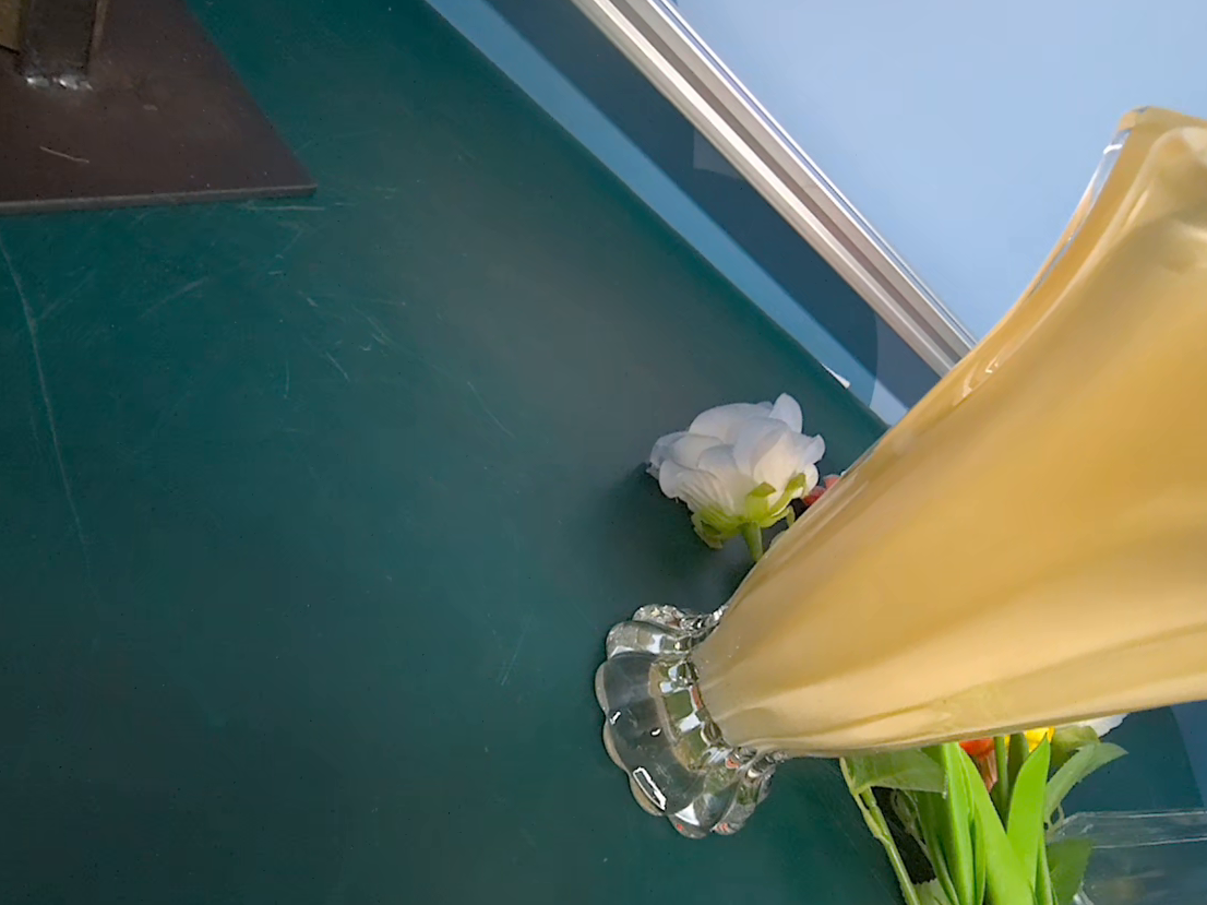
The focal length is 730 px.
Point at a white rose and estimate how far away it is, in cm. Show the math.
Position in the image: (735, 465)
Edge pixels: (693, 511), (801, 419)
Apparent span = √((801 − 693)² + (511 − 419)²) = 142 px
True span ≈ 6.0 cm
Distance from the camera = focal length × true span ÷ apparent span = 730 × 6.0 ÷ 142 = 30.8 cm
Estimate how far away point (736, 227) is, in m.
0.495
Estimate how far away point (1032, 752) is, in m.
0.350
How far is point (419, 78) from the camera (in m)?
0.358
